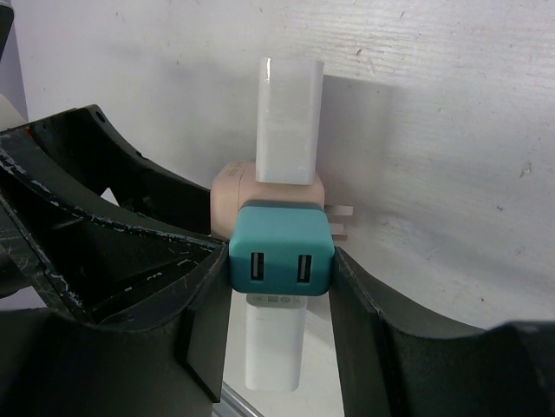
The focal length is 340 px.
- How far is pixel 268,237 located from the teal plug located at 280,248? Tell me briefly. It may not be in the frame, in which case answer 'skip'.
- It comes to 0.6cm.
